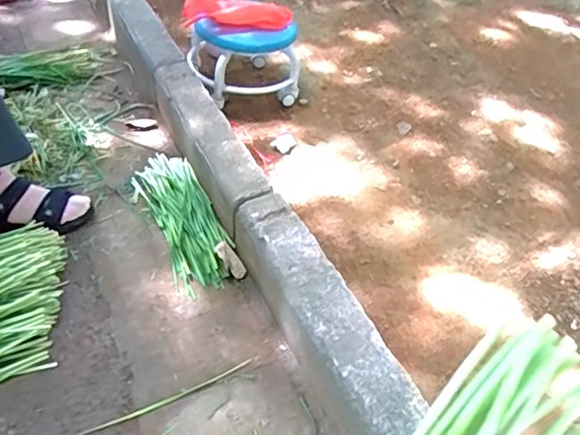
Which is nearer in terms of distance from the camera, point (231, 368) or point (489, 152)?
point (231, 368)

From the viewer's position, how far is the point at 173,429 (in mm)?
831

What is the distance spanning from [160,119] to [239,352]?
0.67 metres

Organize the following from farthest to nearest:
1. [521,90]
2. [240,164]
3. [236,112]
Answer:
[521,90] > [236,112] > [240,164]

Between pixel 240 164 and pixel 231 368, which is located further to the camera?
pixel 240 164

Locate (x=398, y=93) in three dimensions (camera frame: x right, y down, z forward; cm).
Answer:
(29.2, -33.4, 152.0)

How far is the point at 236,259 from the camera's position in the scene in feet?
3.41

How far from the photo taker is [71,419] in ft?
2.71

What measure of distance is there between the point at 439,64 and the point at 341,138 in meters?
0.49

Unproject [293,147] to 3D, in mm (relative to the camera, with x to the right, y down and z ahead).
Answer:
(7, -162, 1300)

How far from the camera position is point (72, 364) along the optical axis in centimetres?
88.9

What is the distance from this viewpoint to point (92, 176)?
1227mm

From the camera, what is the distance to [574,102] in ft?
5.18

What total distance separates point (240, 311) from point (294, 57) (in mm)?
750

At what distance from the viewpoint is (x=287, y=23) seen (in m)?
1.30

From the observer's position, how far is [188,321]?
968mm

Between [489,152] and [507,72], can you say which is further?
[507,72]

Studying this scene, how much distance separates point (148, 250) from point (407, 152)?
0.64 meters

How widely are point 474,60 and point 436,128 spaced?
16.33 inches

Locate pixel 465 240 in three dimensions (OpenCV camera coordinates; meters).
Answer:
(0.350, 0.046, 1.138)

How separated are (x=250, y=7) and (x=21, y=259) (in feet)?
2.39

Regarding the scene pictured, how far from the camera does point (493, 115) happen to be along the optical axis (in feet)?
4.86

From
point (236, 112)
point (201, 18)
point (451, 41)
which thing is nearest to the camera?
point (201, 18)
